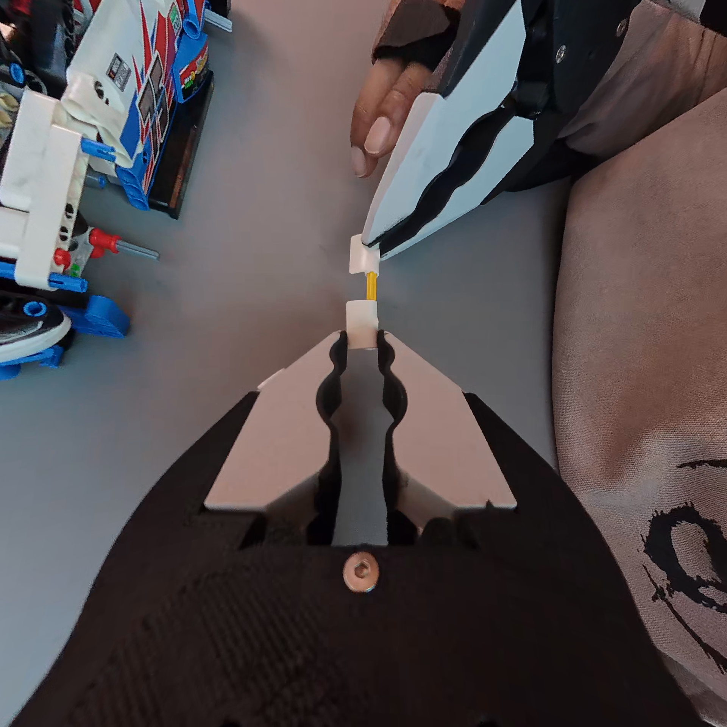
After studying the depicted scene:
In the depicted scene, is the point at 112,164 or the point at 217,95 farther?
the point at 217,95

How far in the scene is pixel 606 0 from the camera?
12.9 cm

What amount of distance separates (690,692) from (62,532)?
0.31 metres

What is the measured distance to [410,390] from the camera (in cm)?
9.6

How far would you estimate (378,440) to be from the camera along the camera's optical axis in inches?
6.28

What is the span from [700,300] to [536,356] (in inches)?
3.33

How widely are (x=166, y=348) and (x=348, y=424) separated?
90 millimetres

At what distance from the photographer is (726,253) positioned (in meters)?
0.16

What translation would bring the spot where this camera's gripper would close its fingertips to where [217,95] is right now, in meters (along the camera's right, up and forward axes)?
(-0.085, 0.142, 0.025)

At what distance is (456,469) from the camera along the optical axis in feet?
0.24

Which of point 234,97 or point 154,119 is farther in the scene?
point 234,97

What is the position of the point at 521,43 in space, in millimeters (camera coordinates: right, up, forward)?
(64, 130, 124)

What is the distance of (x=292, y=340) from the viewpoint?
0.16 meters

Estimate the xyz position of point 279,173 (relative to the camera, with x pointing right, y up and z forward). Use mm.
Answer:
(-49, 112, 180)

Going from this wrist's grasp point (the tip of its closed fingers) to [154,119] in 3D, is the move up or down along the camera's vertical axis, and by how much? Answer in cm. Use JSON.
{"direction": "up", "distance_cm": 9.3}

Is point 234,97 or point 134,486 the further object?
point 234,97

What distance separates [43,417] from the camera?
4.45 inches

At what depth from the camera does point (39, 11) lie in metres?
0.10

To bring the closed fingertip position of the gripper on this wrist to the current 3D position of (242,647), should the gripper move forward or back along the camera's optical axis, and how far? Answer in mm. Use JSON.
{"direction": "back", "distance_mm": 110}

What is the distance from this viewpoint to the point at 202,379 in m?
0.14

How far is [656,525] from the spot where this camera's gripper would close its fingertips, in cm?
17.8

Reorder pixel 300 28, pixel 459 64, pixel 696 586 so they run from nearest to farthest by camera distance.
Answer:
pixel 459 64 → pixel 696 586 → pixel 300 28

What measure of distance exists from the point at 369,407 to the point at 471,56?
0.15 meters

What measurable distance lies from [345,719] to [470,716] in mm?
15

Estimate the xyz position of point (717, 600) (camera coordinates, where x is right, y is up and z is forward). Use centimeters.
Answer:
(16.2, -10.8, 13.9)

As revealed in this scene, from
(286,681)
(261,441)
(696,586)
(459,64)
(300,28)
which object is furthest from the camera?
(300,28)

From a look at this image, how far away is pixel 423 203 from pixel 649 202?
0.525ft
